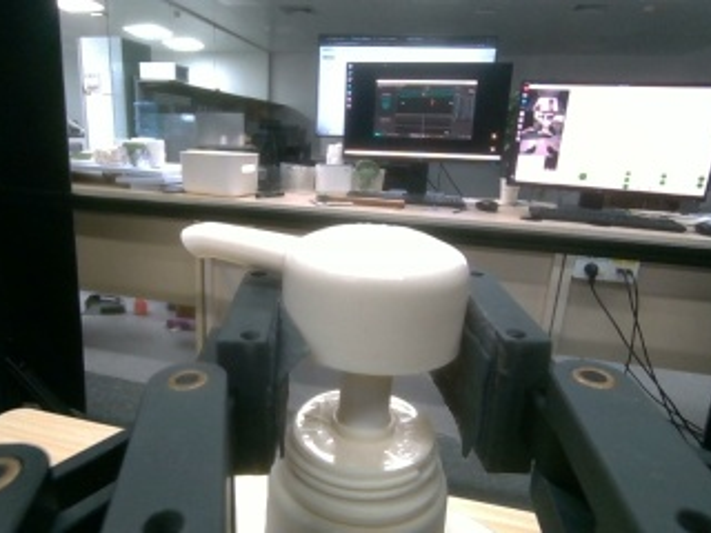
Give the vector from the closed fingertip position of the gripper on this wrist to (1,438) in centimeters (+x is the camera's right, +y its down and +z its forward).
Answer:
(-39.8, 18.7, 39.7)

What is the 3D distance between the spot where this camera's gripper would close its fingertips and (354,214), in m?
1.00

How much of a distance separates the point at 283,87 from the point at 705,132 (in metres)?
3.48

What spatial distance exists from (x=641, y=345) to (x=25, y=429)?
1.57m

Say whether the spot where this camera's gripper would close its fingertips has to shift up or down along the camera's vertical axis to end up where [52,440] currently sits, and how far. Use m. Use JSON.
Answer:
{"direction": "down", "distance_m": 0.189}

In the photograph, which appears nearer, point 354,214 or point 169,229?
point 354,214

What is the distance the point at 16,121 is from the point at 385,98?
1181 mm

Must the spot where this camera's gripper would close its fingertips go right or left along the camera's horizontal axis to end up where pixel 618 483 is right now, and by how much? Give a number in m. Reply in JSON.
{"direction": "right", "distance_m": 0.028}

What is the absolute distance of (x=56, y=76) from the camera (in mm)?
1113

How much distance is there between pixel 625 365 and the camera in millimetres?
1543

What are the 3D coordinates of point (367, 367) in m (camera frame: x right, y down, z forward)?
(0.002, 0.017, 0.082)

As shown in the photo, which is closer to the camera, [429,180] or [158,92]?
[429,180]

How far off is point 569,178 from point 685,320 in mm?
561

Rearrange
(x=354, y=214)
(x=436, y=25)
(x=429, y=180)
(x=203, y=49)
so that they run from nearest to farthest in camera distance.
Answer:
(x=354, y=214), (x=429, y=180), (x=436, y=25), (x=203, y=49)

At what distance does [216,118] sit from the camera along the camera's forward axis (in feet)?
14.98

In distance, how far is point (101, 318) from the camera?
232.5 cm

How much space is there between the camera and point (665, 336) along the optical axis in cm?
150.5

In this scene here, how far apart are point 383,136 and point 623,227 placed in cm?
85.6

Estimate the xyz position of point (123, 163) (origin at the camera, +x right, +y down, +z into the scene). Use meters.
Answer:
(-0.897, -0.399, 1.797)

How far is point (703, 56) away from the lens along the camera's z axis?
3.65 metres

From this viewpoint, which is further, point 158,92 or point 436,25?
point 158,92

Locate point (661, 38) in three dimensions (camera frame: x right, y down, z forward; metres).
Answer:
(2.203, -1.653, 3.651)

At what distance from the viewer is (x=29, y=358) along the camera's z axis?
4.325ft

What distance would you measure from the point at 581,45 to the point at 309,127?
2258mm

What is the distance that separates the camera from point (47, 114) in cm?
113.4

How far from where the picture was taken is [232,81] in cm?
449.5

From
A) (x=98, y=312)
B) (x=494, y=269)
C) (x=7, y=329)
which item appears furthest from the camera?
(x=98, y=312)
